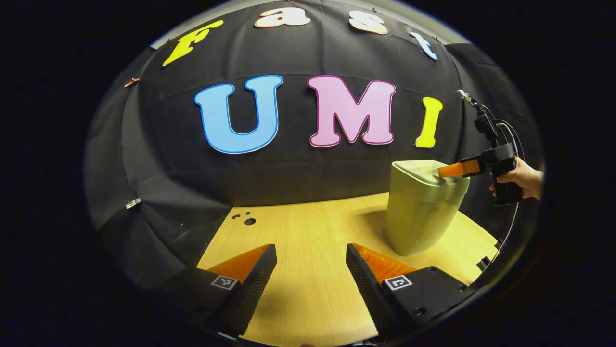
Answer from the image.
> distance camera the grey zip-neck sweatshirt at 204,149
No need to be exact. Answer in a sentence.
I can't spot any grey zip-neck sweatshirt.
